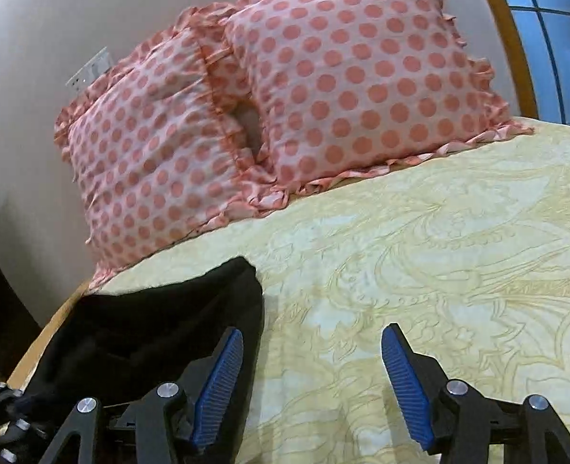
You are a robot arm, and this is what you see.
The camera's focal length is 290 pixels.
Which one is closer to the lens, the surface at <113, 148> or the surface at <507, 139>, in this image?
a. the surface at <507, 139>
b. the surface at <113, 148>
a
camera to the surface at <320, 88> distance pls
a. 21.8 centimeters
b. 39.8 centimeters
b
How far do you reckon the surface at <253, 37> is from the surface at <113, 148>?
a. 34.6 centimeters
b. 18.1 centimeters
a
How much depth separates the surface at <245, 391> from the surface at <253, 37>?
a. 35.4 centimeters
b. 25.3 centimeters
b
